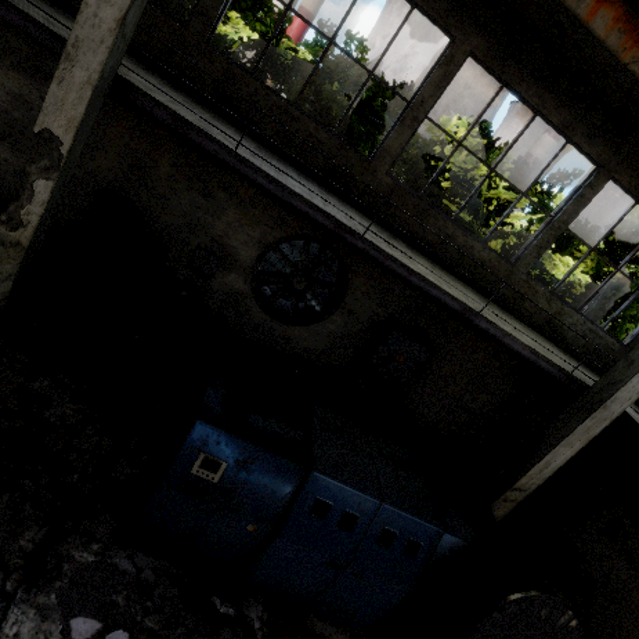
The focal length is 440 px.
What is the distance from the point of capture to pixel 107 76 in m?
5.57

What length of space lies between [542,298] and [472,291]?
1.99 meters

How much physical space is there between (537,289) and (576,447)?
364 centimetres

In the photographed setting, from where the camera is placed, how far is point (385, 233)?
9.03 m

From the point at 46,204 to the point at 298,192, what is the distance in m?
3.49

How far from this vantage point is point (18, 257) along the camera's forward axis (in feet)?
20.8

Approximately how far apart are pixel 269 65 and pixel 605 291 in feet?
57.6

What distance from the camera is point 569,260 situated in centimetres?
1502

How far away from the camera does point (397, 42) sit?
70362mm

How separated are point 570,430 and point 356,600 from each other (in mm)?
5252

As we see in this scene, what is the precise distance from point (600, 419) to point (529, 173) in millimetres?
10420

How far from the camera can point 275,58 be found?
1607 centimetres

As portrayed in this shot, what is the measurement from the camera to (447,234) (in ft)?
31.7

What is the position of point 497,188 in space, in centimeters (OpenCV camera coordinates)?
(597, -440, 1476)

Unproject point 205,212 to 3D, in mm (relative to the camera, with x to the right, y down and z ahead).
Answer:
(-2360, -2242, 9148)

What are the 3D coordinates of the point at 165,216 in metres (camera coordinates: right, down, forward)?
(-3.19, -2.15, 9.14)

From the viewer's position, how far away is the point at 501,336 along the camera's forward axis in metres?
8.12

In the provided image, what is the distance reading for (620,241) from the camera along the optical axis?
18.2m
